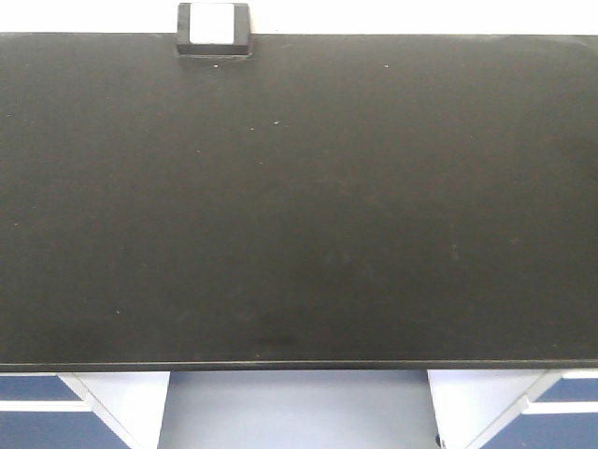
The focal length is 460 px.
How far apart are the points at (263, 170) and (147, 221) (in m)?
0.20
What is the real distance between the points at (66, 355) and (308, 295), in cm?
29.7
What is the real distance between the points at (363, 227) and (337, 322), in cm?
15.6
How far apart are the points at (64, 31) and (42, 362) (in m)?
0.79
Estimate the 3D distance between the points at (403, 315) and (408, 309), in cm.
1.3
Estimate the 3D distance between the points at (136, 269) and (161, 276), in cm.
3.7
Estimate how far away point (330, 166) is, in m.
0.75
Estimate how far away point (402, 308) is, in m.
0.58
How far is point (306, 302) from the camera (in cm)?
58.6
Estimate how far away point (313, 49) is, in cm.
97.5
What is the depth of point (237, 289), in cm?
59.6
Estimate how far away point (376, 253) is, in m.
0.63
